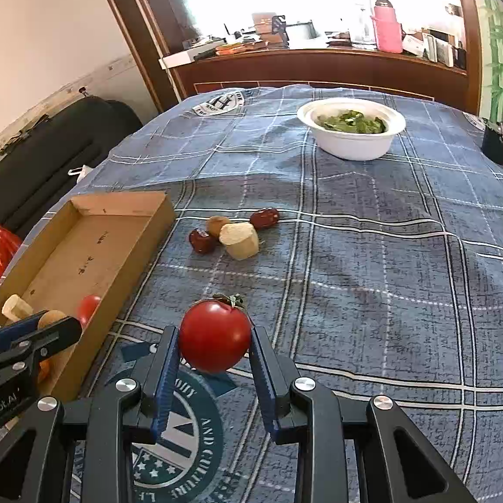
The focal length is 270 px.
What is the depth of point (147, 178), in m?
0.414
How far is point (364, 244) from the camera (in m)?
0.217
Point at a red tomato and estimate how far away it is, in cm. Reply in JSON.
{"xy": [215, 336], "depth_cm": 10.7}
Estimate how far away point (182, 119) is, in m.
0.511
